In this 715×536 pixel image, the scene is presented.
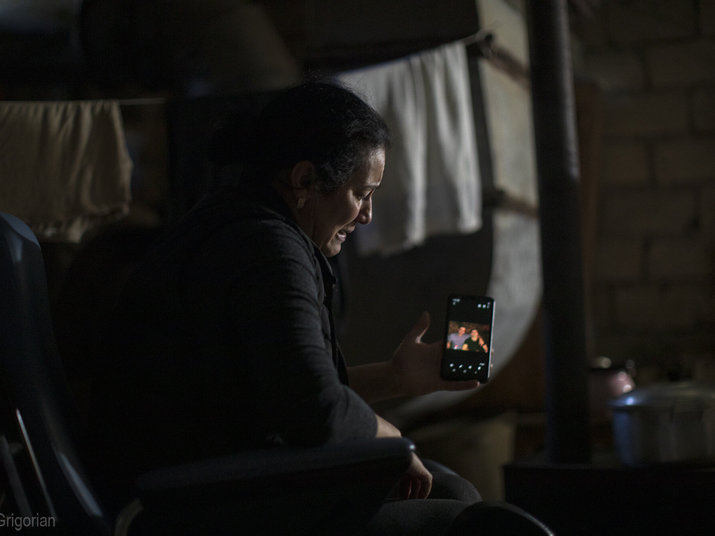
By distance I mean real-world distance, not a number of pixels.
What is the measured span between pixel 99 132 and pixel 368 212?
1120 millimetres

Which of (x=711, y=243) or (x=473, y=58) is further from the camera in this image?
(x=711, y=243)

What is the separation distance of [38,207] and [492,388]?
6.12 ft

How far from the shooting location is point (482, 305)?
3.39 ft

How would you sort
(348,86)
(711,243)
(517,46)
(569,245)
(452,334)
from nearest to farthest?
(452,334)
(348,86)
(569,245)
(517,46)
(711,243)

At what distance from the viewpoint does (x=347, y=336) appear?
238 centimetres

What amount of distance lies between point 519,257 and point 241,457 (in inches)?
76.3

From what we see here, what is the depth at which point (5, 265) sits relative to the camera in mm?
814

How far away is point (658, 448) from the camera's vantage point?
1.56 meters

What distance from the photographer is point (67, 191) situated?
1.83 metres

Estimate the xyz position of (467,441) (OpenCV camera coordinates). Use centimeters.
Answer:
(41, 65, 257)

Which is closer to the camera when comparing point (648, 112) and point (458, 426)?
point (458, 426)

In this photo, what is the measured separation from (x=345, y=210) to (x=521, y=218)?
1595 millimetres

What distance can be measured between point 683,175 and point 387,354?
1.81 meters

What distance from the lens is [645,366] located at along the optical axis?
321cm

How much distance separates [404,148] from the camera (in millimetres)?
2081

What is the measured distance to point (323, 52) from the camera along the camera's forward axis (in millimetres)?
2365

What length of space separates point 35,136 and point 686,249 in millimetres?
2824

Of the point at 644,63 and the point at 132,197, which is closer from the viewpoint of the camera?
the point at 132,197

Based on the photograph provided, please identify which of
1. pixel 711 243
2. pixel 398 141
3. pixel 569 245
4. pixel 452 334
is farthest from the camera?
pixel 711 243

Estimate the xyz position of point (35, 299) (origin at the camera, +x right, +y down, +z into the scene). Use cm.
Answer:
(-40, 4, 84)

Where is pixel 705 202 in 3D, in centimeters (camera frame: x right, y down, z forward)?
(163, -31, 324)

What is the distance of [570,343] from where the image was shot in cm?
176
